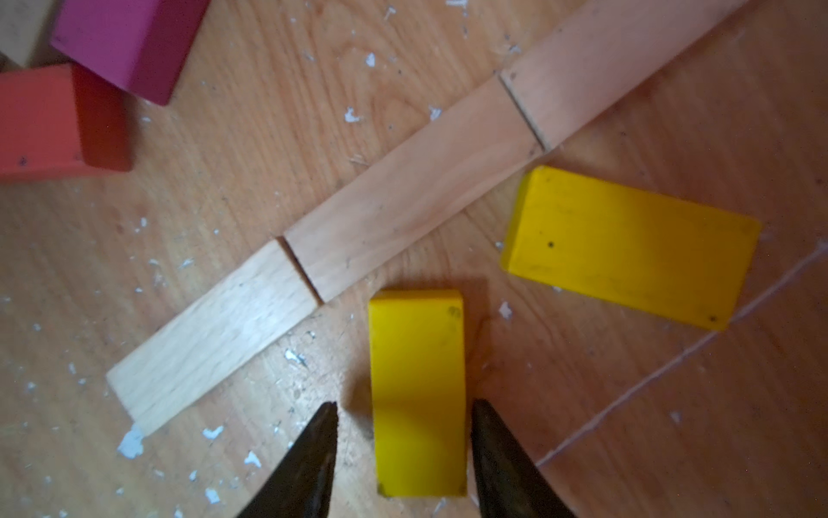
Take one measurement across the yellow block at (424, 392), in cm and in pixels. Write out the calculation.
Physical span ≈ 2.9 cm
Edges: (371, 394), (466, 391)
Span in the image = √((466 - 371)² + (394 - 391)²) = 95 px
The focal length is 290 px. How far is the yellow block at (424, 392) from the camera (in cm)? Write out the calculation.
Distance = focal length × physical span / span in the image = 290 × 2.9 / 95 = 8.9 cm
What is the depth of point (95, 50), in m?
0.091
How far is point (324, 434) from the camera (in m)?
0.082
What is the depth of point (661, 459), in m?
0.095
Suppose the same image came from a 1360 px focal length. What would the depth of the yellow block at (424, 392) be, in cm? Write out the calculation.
Distance = focal length × physical span / span in the image = 1360 × 2.9 / 95 = 41.5 cm
